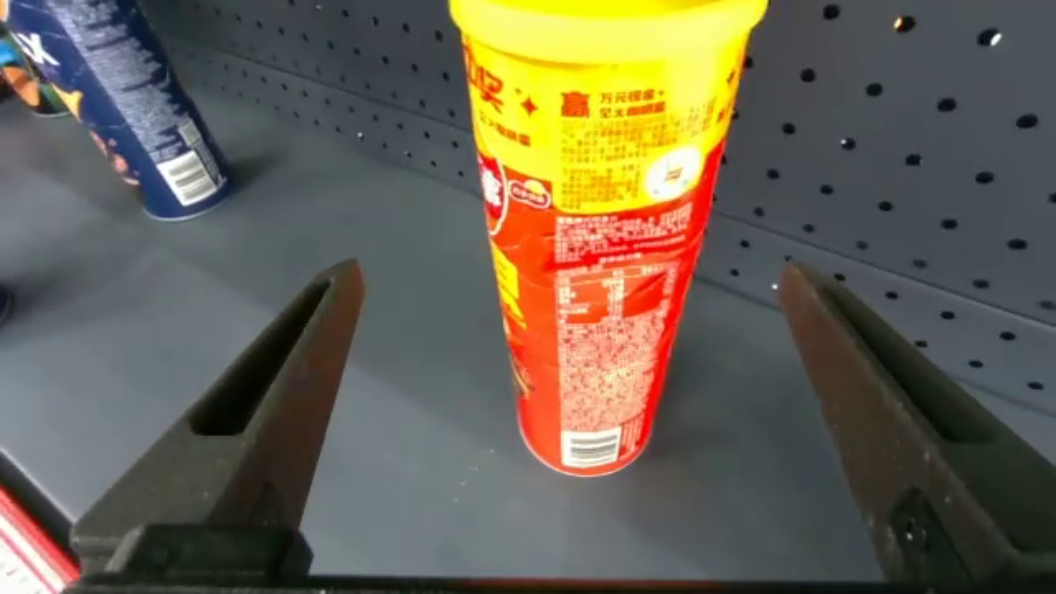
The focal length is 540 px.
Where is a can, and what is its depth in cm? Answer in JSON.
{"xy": [89, 42], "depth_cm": 29.1}
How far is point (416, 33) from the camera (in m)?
0.330
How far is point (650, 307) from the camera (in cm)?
16.4
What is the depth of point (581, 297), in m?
0.155
